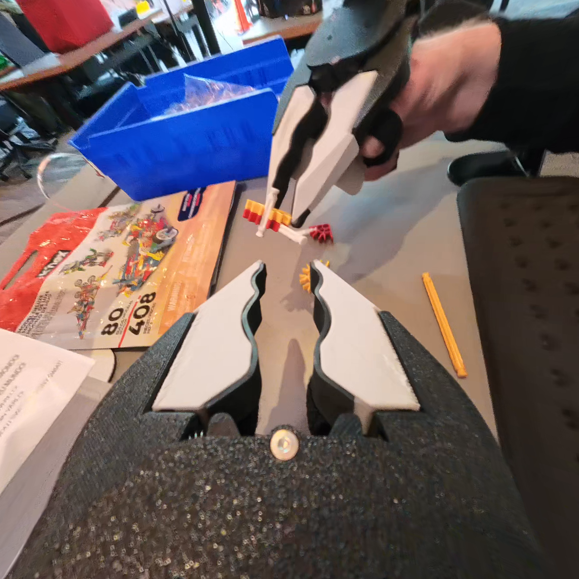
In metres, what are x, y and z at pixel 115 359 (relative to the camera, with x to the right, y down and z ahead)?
(-0.171, 0.069, 0.240)

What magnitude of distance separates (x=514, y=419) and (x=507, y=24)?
0.913ft

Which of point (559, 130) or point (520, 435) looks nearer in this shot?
point (520, 435)

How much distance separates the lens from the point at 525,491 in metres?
0.126

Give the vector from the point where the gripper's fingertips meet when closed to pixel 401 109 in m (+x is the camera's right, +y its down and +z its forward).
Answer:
(0.083, -0.118, 0.028)

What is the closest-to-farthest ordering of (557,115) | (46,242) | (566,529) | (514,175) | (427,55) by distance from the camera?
(566,529) < (427,55) < (557,115) < (514,175) < (46,242)

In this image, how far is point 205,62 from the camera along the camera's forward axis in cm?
40.1

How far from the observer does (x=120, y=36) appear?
165.5cm

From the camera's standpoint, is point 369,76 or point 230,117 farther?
point 230,117

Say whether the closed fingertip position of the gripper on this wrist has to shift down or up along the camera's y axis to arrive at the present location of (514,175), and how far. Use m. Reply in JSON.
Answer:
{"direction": "up", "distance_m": 0.101}

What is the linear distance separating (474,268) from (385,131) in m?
0.132

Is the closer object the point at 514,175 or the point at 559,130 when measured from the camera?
the point at 559,130

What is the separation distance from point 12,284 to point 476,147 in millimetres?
641

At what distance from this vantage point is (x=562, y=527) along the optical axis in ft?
0.369

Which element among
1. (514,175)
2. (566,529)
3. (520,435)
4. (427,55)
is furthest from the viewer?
(514,175)

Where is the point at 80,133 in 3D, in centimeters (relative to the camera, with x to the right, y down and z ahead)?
(-28.5, -21.3, 33.2)

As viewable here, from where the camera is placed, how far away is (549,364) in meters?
0.146

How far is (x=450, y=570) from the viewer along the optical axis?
0.037 metres

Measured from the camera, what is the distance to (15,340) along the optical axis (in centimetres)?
9.7

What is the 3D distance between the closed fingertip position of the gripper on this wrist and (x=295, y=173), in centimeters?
9.0

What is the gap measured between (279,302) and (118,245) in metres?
0.251

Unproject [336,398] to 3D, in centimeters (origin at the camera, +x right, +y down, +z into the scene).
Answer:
(1.3, 3.1, 6.9)

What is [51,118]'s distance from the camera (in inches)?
112.47

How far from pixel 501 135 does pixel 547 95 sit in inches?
1.41

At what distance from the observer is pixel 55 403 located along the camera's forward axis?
0.091m

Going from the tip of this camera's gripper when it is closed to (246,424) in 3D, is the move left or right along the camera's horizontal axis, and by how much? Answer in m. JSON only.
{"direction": "left", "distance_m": 0.032}

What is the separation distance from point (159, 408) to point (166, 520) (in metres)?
0.026
